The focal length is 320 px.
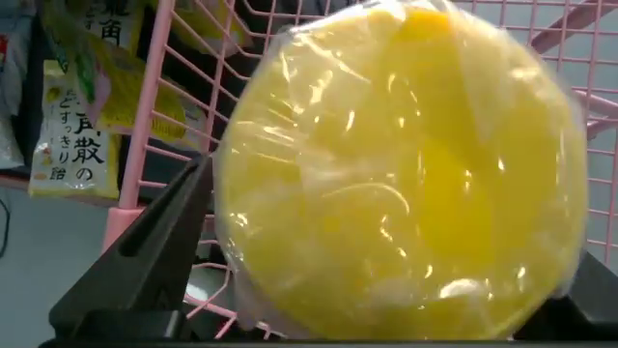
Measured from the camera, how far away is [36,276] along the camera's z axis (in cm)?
109.4

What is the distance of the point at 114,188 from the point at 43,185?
0.299 ft

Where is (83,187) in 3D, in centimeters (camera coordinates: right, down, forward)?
(-28.5, 1.6, 40.1)

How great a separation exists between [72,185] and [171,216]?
1.343 feet

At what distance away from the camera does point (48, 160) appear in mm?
418

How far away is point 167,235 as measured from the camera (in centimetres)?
8.1

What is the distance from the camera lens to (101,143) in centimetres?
40.4

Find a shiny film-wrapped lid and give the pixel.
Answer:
(406, 164)

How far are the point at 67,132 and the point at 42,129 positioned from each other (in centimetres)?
5.1

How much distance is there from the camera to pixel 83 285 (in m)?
0.066

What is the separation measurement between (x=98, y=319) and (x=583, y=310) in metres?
0.093

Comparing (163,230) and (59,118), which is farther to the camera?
(59,118)

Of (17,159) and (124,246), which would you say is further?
(17,159)

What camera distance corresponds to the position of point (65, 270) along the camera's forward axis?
1.076m

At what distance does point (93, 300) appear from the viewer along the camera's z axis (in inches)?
2.45

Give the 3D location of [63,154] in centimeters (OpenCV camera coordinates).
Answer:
(-32.3, -2.7, 41.5)

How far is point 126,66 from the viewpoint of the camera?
335mm

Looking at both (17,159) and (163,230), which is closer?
(163,230)
